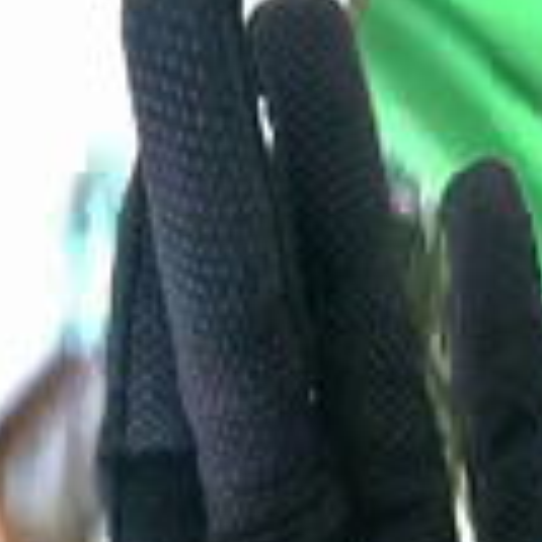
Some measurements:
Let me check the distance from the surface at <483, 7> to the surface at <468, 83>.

0.10 meters.

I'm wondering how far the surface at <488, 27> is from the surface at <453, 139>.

0.17 meters.

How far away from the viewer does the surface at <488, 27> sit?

1.30 meters.

